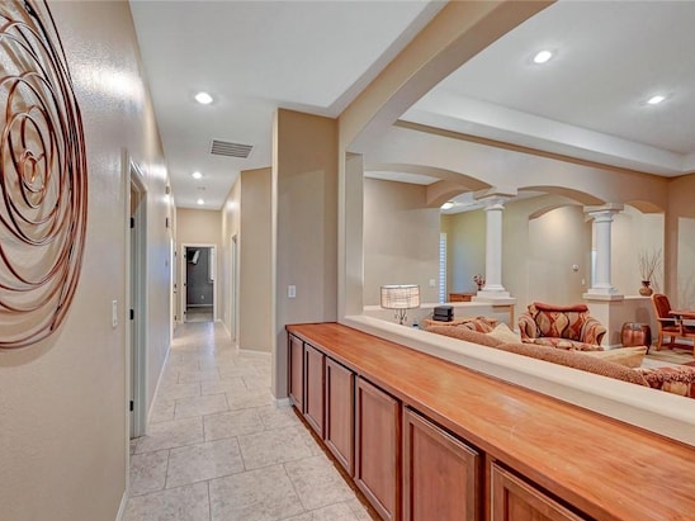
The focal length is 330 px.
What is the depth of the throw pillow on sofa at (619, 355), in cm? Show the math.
Edge pixels: (582, 352), (647, 348)
Physical span ~ 36.2 cm
Span in pixels = sqrt((647 - 582)**2 + (352 - 348)**2) = 65 px
Depth = focal length * physical span / span in pixels = 330 * 36.2 / 65 = 183.8 cm
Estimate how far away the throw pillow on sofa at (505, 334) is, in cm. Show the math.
Edge pixels: (492, 328), (522, 342)
Physical span ~ 28.0 cm
Span in pixels = sqrt((522 - 492)**2 + (342 - 328)**2) = 33 px
Depth = focal length * physical span / span in pixels = 330 * 28.0 / 33 = 280.0 cm
